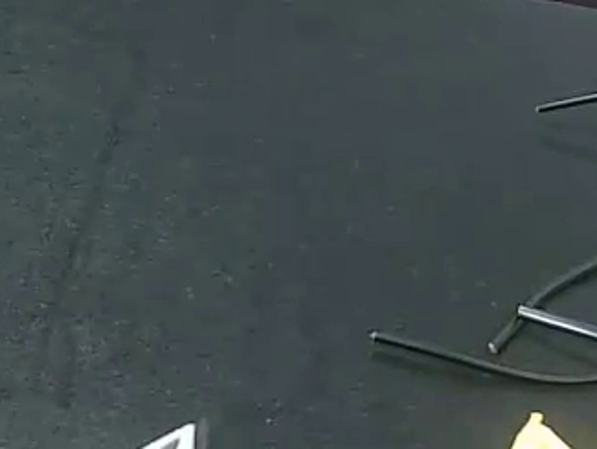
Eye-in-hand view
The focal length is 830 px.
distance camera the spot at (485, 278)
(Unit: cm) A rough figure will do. 31
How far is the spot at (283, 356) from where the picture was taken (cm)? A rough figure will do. 27
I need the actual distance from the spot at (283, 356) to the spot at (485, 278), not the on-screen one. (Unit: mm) 84
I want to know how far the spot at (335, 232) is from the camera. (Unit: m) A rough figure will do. 0.31
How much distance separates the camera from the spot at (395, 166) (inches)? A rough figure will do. 13
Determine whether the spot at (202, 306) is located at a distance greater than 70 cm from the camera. No.
